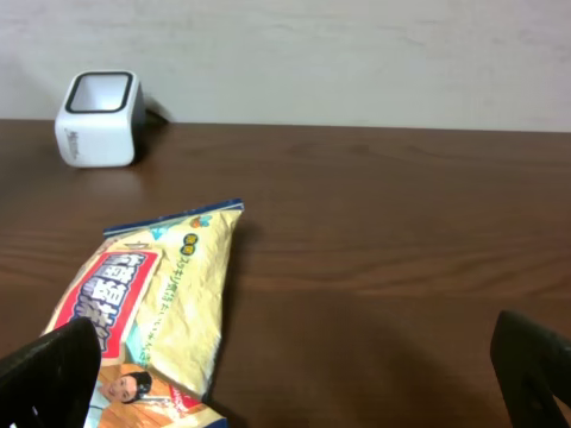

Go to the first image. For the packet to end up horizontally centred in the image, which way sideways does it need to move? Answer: right
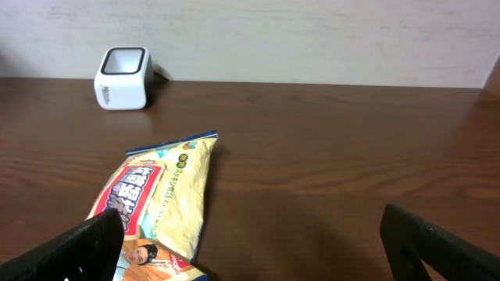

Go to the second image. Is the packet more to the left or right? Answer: left
